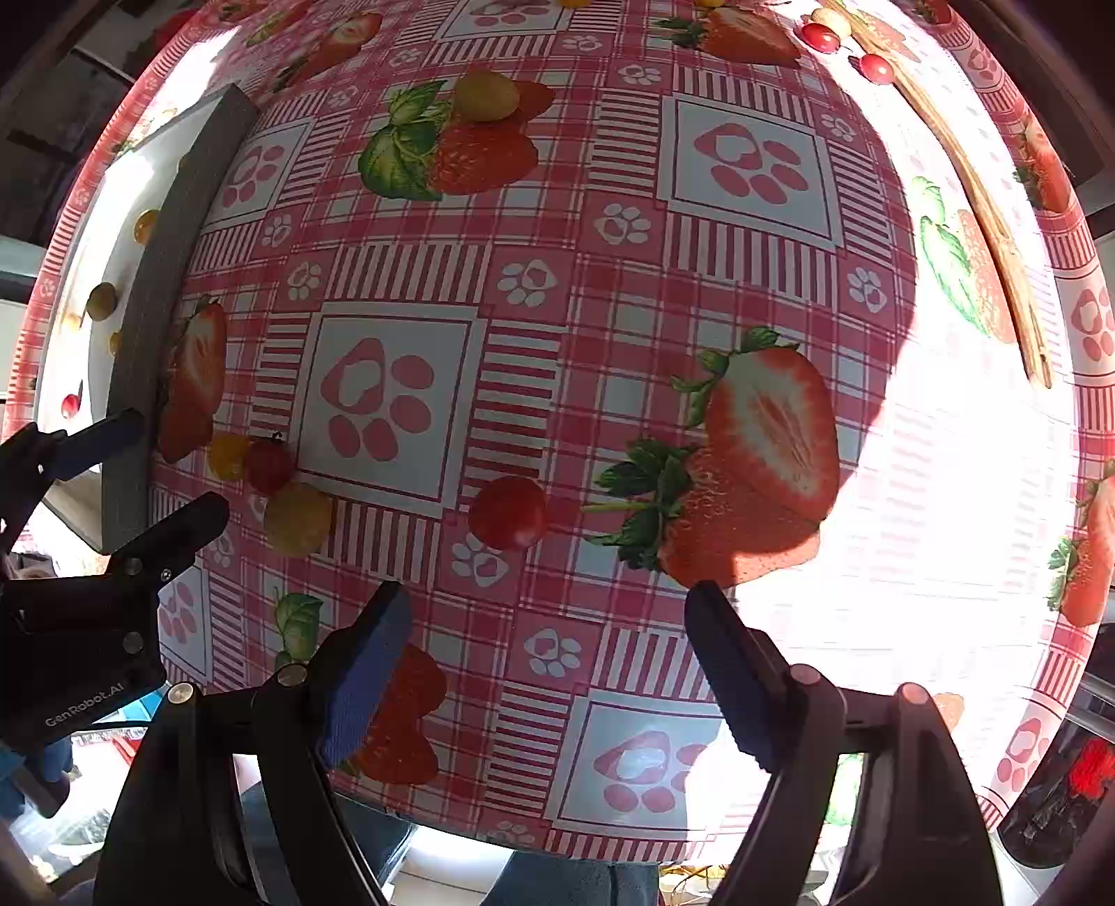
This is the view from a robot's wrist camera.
### Would you mind estimating how wide the red tomato is?
A) 0.012 m B) 0.024 m
B

